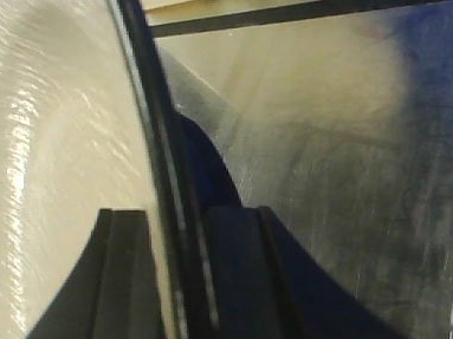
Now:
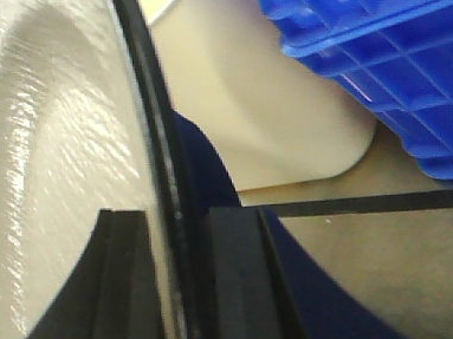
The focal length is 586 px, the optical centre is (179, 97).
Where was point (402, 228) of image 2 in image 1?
[302, 36]
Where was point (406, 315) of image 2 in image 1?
[297, 115]
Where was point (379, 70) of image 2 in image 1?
out of view
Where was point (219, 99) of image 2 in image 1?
out of view
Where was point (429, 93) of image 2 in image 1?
out of view
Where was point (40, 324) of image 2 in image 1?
on the gripper
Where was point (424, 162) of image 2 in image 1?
out of view
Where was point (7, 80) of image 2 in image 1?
moved
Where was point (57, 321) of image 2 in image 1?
on the gripper
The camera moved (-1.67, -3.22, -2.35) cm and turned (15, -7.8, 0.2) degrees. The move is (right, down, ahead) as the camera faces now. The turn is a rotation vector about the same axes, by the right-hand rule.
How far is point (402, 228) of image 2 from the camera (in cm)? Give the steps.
Same point in image 1: (302, 36)
Lens distortion: small
Without the rotation = (302, 36) rotated by (-15, 7.8, -0.2) degrees = (390, 191)
Disparity in y = 191 - 228 = -37 px
Pixels from centre = 191 - 97 = 94 px
Depth = (focal length * move down - pixels from centre * move ahead) / disparity = (586 * (-3.22) - 94 * (-2.35)) / (-37) = (-1886.92 - (-220.9)) / (-37) = -1666.02 / (-37) = 45.0 cm
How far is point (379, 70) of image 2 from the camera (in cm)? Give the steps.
Same point in image 1: out of view, so can't triangulate
Depth ~ 37.5 cm
